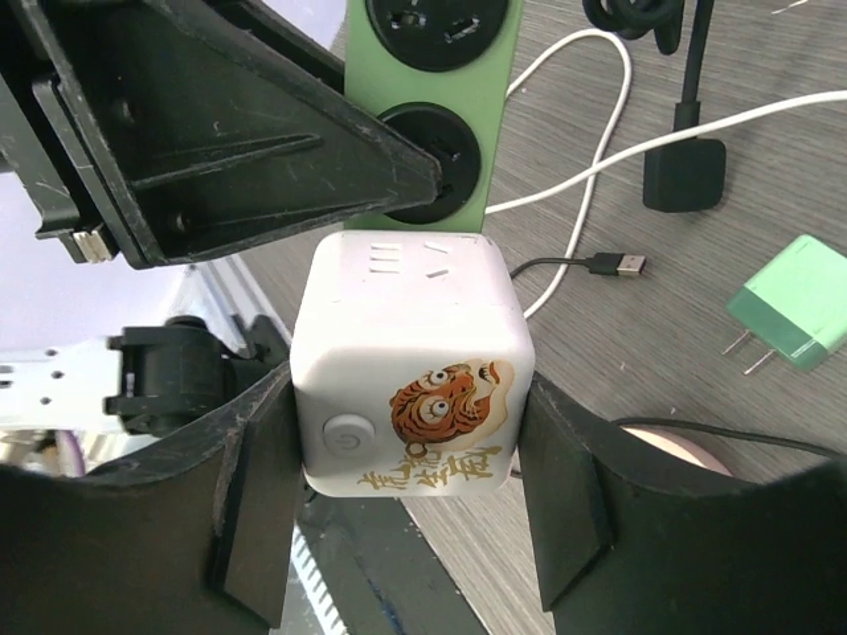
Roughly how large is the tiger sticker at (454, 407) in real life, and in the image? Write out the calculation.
Physical span: about 2.8 cm
Edges: (393, 425), (507, 393)
Span in pixels = sqrt((507 - 393)^2 + (425 - 393)^2) = 118 px
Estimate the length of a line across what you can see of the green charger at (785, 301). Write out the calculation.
Physical span: about 4.7 cm
Edges: (785, 248), (785, 357)
Span in pixels = 357 - 248 = 109 px
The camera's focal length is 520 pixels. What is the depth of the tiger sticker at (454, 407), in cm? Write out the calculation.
Distance from the camera = focal length * physical span / span in pixels = 520 * 2.8 / 118 = 12.3 cm
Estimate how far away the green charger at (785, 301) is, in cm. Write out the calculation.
Distance from the camera = focal length * physical span / span in pixels = 520 * 4.7 / 109 = 22.4 cm
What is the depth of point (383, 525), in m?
0.379
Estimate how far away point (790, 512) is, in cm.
4.5
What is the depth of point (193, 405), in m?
0.370
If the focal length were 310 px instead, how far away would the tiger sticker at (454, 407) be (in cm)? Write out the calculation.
Distance from the camera = focal length * physical span / span in pixels = 310 * 2.8 / 118 = 7.4 cm
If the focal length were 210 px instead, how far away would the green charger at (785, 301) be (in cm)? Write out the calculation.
Distance from the camera = focal length * physical span / span in pixels = 210 * 4.7 / 109 = 9.1 cm
